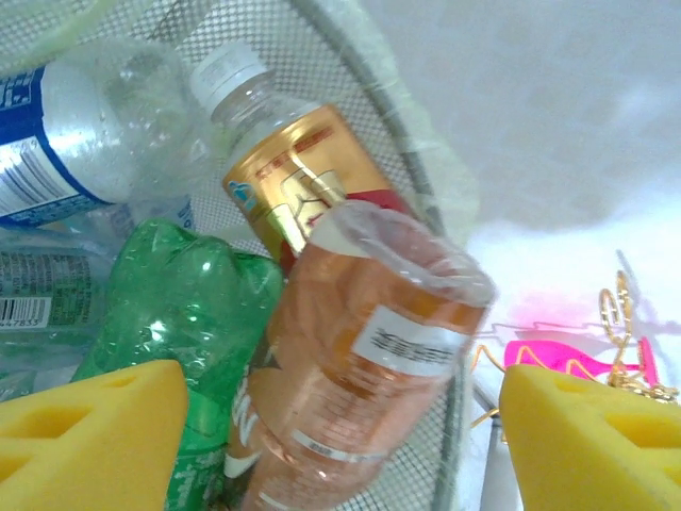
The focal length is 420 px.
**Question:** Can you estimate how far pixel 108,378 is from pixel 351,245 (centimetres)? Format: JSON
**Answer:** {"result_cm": 6.0}

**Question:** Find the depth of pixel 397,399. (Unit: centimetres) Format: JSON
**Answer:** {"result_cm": 10.5}

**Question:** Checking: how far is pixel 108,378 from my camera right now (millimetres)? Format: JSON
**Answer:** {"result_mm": 81}

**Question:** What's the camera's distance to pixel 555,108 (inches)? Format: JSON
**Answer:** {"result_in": 14.0}

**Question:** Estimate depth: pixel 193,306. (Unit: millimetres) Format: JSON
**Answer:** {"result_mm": 140}

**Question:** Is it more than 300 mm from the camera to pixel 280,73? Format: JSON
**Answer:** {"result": false}

